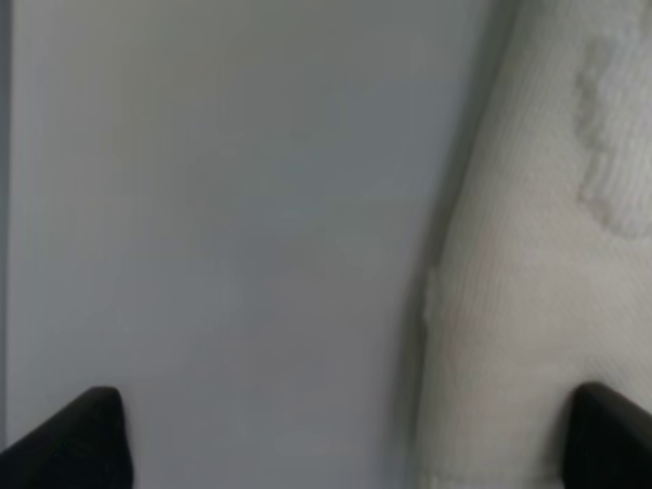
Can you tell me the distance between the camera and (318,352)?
0.386ft

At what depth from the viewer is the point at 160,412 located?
0.122 metres

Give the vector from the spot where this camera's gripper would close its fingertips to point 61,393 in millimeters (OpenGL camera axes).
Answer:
(-54, 1, -2)

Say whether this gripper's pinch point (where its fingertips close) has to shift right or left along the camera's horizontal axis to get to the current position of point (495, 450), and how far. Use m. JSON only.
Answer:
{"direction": "right", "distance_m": 0.028}

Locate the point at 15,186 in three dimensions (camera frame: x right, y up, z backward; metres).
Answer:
(-0.055, 0.011, -0.111)

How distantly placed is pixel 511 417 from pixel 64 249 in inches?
3.39

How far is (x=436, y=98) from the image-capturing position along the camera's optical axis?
0.340 feet

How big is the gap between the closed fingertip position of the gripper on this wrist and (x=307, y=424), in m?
0.008

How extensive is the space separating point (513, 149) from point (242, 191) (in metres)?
0.046

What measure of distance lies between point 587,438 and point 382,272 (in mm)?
46

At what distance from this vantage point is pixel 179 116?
0.106 m

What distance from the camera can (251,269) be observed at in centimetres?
11.3

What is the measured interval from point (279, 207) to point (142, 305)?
3.2cm

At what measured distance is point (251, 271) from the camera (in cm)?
11.4

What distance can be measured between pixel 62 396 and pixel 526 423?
0.088 metres

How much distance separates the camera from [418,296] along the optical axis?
0.113 meters

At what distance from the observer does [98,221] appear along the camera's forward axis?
112mm

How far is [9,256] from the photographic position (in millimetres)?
115

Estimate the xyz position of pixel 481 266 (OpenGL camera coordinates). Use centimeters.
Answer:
(2.6, -0.3, -10.6)

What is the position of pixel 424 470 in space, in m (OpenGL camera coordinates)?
(0.017, -0.041, -0.114)
